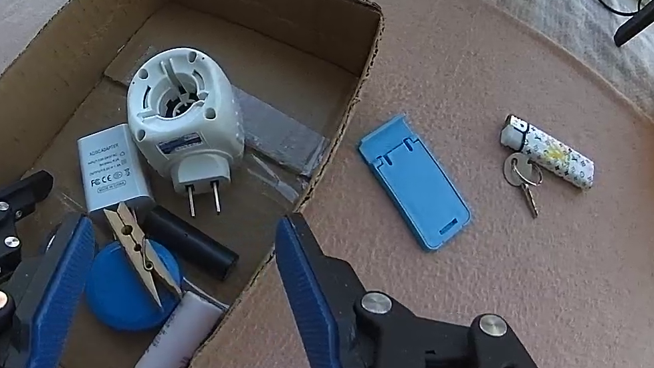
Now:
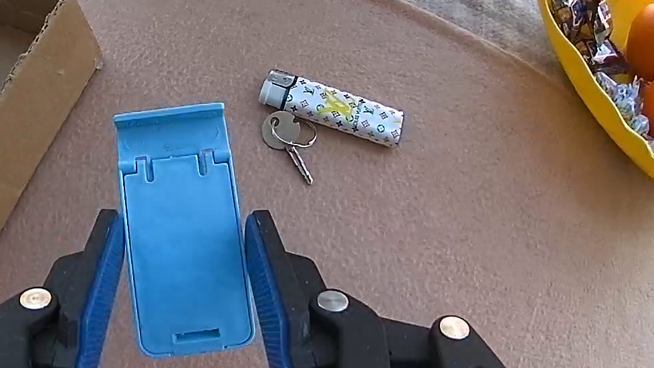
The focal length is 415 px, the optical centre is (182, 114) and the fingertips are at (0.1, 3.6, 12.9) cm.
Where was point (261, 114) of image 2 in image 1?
[502, 154]
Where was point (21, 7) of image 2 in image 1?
[281, 14]
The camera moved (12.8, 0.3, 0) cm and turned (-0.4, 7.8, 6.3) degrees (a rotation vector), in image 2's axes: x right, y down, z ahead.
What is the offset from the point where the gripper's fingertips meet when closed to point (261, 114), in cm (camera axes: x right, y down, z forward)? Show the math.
Same point in image 1: (502, 154)
Lens distortion: too large to triangulate
Depth ≈ 22.6 cm
Right of the camera = (x - centre x) · depth / focal length = (261 - 182) · 22.6 / 415 = 4.3 cm
Down from the camera = (y - centre y) · depth / focal length = (114 - 114) · 22.6 / 415 = 0.0 cm
Offset = (right, down, depth) - fingertips = (4.3, 0.0, 22.6) - (0.1, 3.6, 12.9) = (4.2, -3.6, 9.7) cm
Between the fingers? no
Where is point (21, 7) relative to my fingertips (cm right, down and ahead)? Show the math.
Same point in image 1: (281, 14)
Lens distortion: too large to triangulate
Depth ≈ 25.2 cm
Right of the camera ≈ -10.7 cm
Down from the camera ≈ -7.1 cm
Offset = (right, down, depth) - fingertips = (-10.7, -7.1, 25.2) - (0.1, 3.6, 12.9) = (-10.8, -10.7, 12.3) cm
Between the fingers? no
